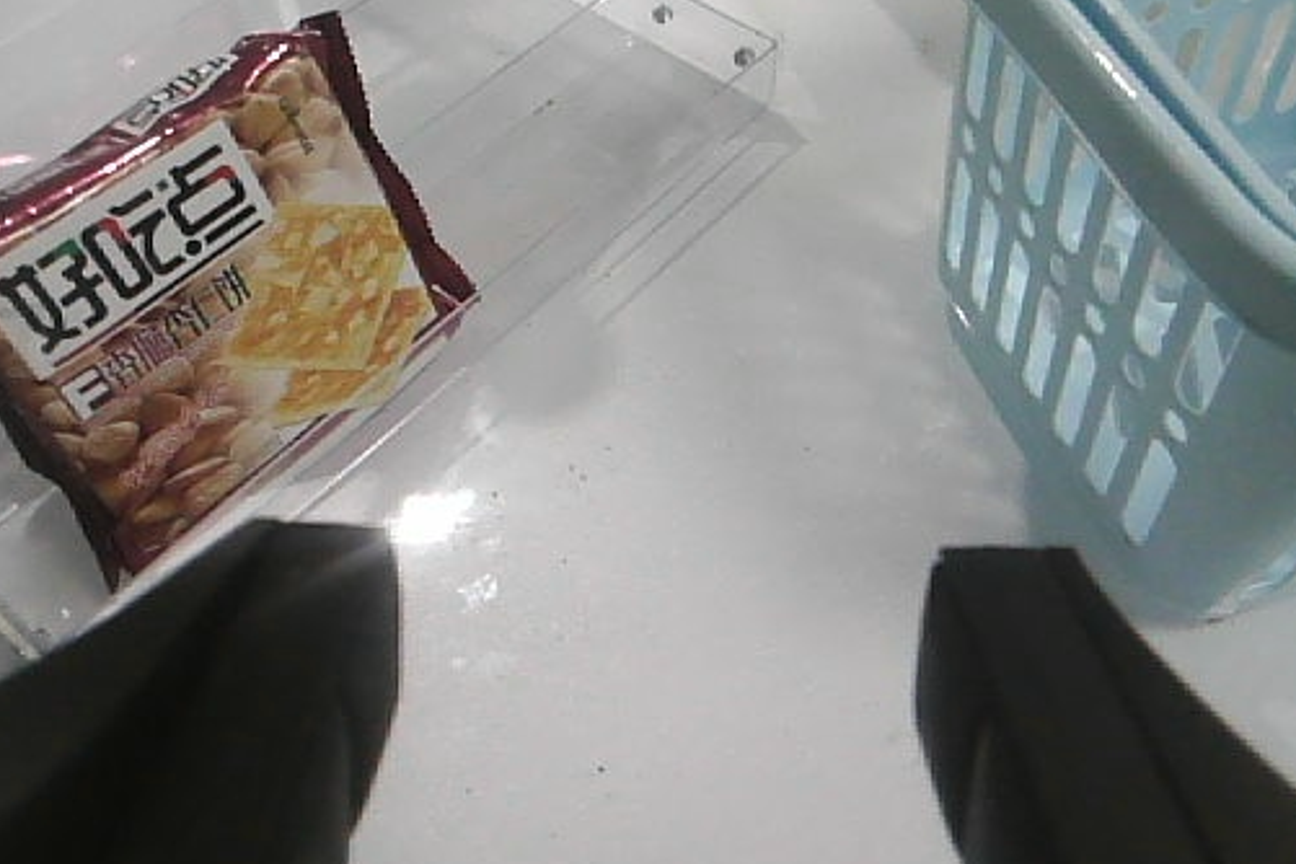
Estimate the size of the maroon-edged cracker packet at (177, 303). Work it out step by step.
Actual size ≈ 13.6 cm
Endpoints: (6, 422), (389, 158)
Size in the image = √((389 − 6)² + (422 − 158)²) = 465 px
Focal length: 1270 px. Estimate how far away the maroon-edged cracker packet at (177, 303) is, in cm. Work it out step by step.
Distance = focal length × actual size ÷ size in the image = 1270 × 13.6 ÷ 465 = 37.1 cm
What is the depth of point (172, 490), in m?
0.382
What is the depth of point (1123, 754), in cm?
8.3
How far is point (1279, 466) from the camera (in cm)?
30.9
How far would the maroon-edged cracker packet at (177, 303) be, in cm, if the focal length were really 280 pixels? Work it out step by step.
Distance = focal length × actual size ÷ size in the image = 280 × 13.6 ÷ 465 = 8.2 cm
